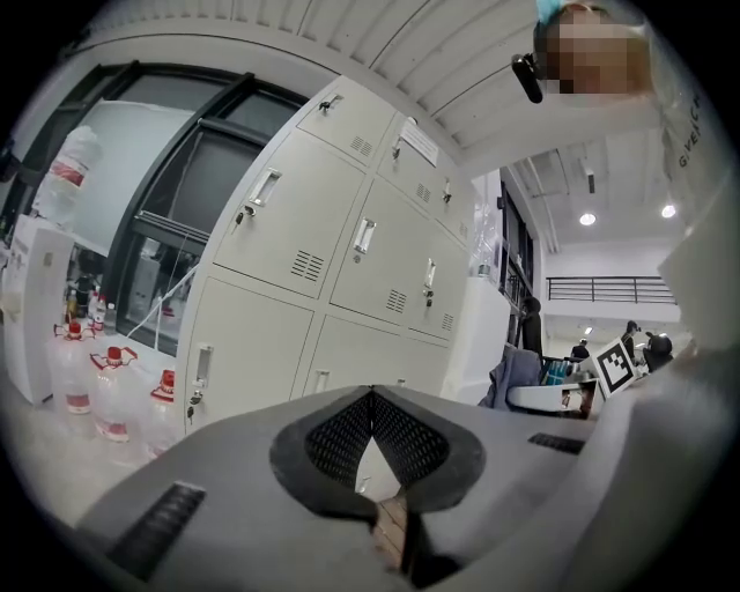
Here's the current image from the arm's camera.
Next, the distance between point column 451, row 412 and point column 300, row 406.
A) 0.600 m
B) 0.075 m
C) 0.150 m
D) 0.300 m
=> B) 0.075 m
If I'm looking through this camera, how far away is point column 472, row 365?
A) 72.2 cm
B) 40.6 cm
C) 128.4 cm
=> A) 72.2 cm
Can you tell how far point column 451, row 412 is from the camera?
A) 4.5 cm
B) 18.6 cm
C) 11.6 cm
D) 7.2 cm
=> D) 7.2 cm
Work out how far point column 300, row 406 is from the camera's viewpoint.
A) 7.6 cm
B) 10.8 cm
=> A) 7.6 cm
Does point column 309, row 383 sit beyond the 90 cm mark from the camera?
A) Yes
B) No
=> B) No
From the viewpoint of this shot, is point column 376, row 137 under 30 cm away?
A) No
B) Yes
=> A) No
